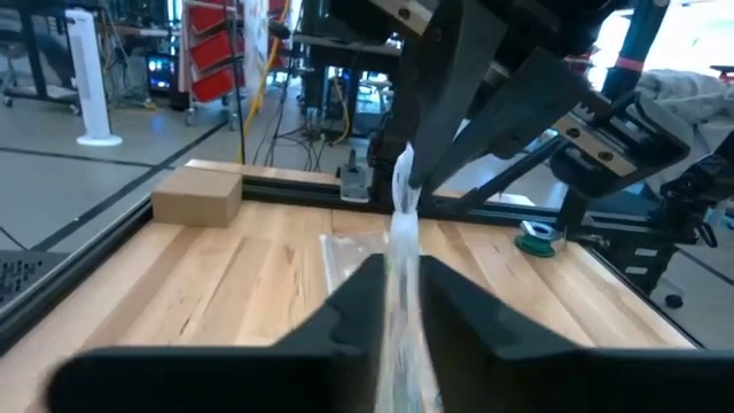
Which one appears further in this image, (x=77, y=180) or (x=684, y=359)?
(x=77, y=180)

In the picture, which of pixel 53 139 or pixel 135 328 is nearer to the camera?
pixel 135 328

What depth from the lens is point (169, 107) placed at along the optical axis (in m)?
4.050

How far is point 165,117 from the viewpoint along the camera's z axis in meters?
3.842

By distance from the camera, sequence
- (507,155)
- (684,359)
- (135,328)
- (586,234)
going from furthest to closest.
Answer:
(586,234), (135,328), (507,155), (684,359)

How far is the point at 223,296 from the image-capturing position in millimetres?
419

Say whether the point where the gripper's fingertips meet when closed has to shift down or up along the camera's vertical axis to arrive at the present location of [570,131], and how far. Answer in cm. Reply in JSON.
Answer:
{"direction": "up", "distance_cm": 5.9}

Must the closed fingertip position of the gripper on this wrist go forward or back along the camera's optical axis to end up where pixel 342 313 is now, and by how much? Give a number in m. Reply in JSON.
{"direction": "back", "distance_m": 0.041}

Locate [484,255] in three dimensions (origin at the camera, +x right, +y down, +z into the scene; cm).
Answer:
(18.3, 7.2, 59.3)

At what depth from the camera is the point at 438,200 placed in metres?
0.720

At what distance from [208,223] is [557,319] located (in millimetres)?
498

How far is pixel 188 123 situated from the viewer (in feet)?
12.323

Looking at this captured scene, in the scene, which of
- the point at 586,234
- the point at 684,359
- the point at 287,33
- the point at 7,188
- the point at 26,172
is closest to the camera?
the point at 684,359

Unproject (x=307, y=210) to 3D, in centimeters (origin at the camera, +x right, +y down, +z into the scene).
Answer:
(-10.8, 0.1, 64.8)

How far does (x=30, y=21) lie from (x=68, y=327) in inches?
169.43

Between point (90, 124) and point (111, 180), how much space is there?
857 mm

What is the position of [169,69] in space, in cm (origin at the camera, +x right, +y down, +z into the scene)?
(-205.5, -144.0, 377.0)

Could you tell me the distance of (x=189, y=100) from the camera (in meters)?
3.516

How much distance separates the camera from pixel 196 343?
1.158 ft

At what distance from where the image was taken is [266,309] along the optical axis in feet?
1.344

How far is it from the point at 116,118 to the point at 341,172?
148.84 inches

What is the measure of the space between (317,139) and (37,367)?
11.081 ft

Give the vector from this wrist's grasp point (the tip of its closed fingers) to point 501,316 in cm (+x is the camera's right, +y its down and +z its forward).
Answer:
(1.4, 0.1, -4.1)

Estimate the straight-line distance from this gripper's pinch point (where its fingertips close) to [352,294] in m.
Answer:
0.034

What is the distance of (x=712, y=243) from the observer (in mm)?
756

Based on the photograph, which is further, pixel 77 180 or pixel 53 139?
pixel 53 139

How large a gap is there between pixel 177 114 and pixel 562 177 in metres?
4.550
